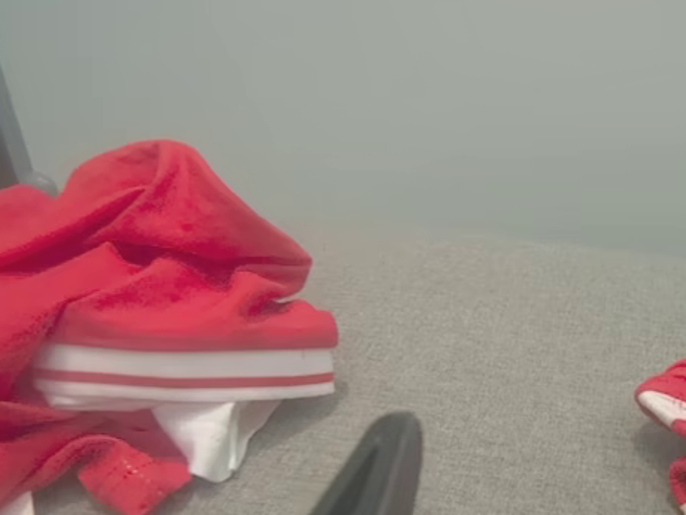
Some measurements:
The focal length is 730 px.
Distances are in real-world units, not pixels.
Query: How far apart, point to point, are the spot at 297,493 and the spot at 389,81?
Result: approximately 52.1 cm
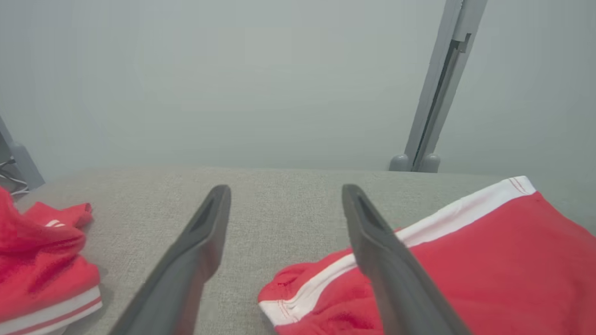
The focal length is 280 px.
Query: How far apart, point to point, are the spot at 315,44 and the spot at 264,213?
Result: approximately 36.5 cm
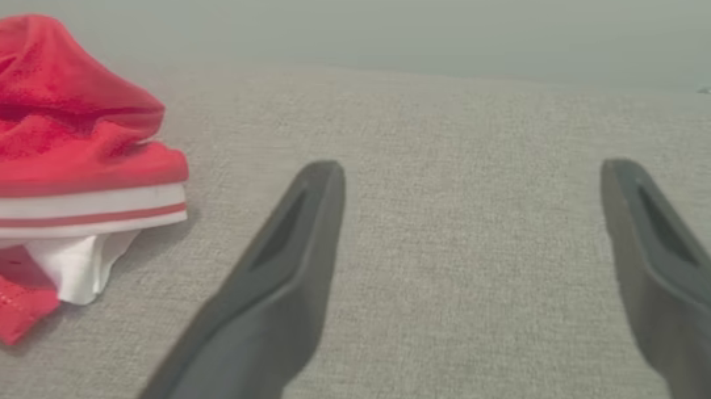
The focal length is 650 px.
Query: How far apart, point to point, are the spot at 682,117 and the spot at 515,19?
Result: approximately 33.1 cm
